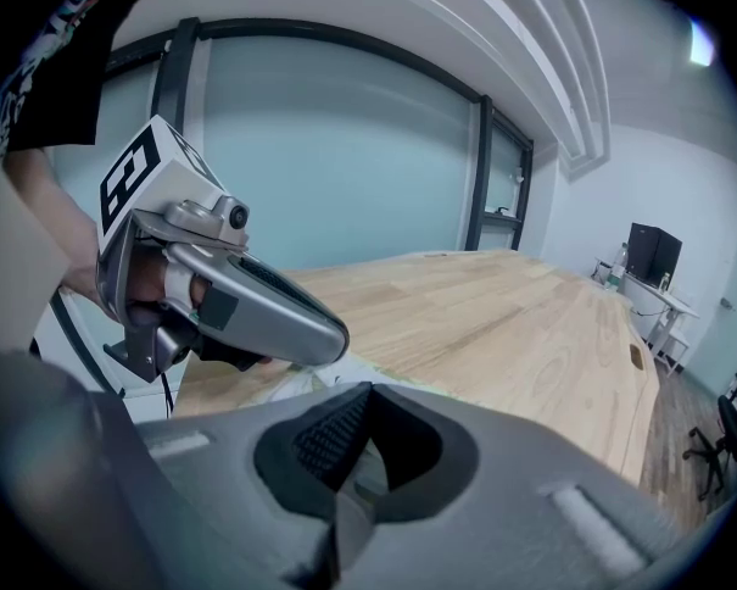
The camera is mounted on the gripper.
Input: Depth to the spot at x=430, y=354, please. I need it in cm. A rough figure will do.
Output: Approx. 23 cm.
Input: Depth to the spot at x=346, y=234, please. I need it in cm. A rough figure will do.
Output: Approx. 91 cm.
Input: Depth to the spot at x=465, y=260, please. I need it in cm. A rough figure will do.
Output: Approx. 66 cm.
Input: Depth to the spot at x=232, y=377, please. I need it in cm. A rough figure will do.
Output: Approx. 18 cm.
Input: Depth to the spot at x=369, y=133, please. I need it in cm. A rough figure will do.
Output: Approx. 72 cm.
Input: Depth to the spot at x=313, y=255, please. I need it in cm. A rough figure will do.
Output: Approx. 88 cm.
